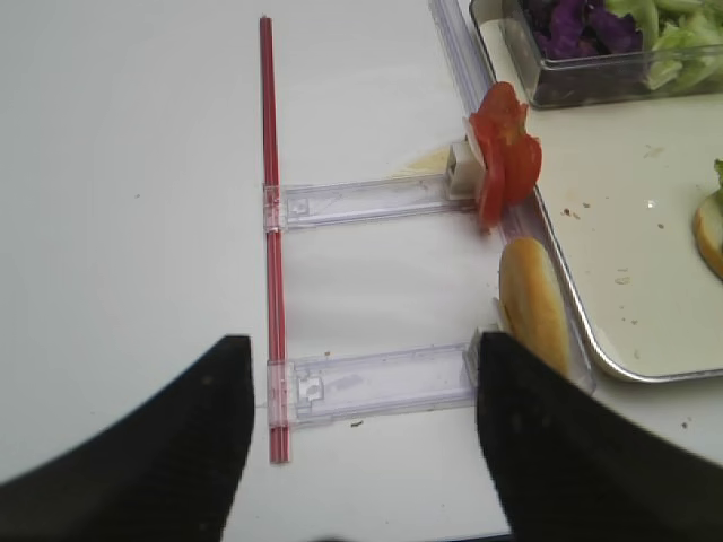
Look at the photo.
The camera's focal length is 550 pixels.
1. Pick the nearer of the spot at (511, 183) and the spot at (638, 158).
The spot at (511, 183).
2. I want to know how far the spot at (392, 394) is from the camera. Use cm.
32.7 centimetres.
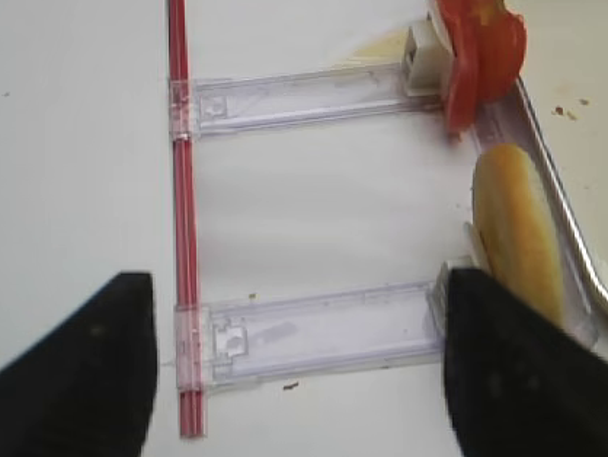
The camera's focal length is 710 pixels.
3. Pick the nearer of the spot at (115, 12) and the spot at (381, 312).
The spot at (381, 312).
4. I want to know how far the spot at (573, 8) is from the camera. Use cm.
42.4 centimetres.
